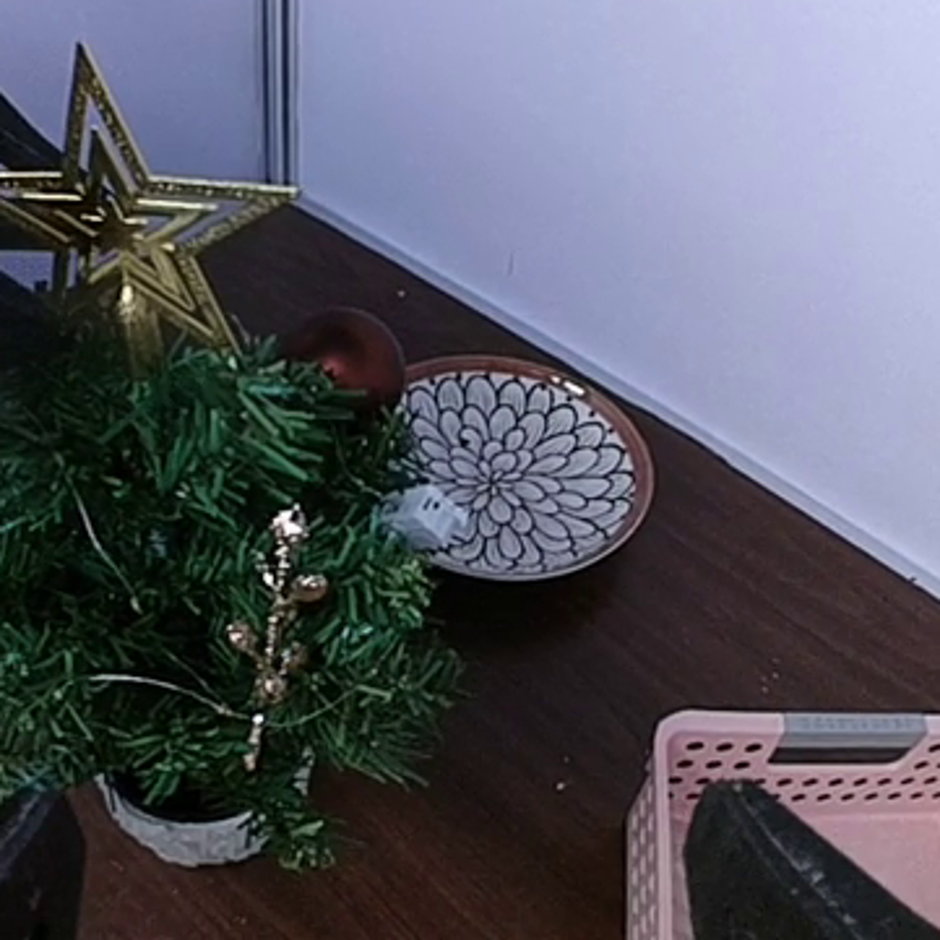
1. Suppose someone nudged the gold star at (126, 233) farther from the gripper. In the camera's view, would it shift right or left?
Left.
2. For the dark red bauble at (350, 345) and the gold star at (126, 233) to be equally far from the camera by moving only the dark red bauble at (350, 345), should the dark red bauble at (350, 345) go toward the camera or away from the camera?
Toward the camera.
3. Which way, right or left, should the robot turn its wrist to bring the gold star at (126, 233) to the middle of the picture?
Left.
